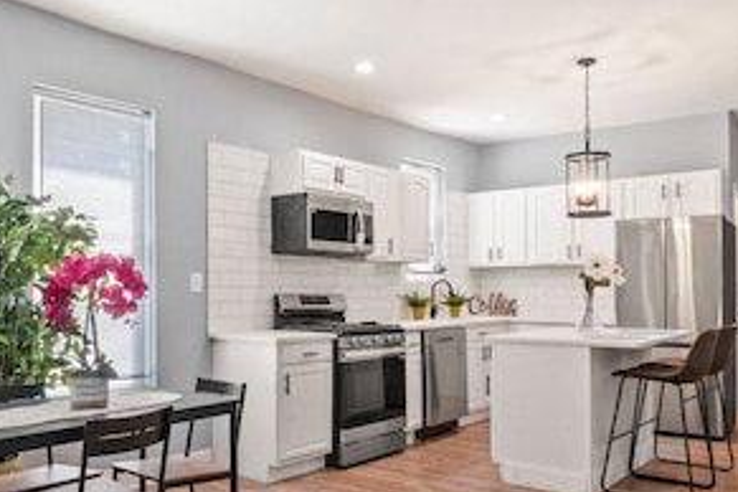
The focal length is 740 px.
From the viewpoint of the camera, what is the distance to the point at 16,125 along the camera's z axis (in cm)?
392

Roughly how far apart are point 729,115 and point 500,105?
195 cm

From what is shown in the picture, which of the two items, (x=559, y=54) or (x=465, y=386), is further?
(x=465, y=386)

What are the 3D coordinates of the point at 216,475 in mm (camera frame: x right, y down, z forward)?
(-639, 961, 3012)

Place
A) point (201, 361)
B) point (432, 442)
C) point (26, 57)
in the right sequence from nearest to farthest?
1. point (26, 57)
2. point (201, 361)
3. point (432, 442)

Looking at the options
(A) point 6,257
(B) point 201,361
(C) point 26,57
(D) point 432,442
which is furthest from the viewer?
(D) point 432,442

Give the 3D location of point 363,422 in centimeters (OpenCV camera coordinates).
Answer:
(-4, 122, 502)

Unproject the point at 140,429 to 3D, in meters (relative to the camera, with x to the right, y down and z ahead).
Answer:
(-0.78, 0.63, 2.46)

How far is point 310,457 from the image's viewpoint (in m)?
4.73

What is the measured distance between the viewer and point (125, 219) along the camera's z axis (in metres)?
4.45

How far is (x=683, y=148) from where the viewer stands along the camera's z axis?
655 cm

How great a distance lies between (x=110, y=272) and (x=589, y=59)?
361cm

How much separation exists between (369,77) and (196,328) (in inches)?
86.2

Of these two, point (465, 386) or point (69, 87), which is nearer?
point (69, 87)

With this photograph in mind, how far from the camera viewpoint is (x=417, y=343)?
5665 mm

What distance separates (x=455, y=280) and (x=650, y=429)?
271 centimetres

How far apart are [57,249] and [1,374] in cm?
62

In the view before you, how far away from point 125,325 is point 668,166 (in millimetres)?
4791

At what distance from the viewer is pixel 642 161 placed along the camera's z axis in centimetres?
673

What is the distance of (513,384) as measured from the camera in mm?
4446

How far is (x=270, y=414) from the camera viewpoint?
14.7ft

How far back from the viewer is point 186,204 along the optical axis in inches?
188

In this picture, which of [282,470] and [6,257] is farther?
[282,470]
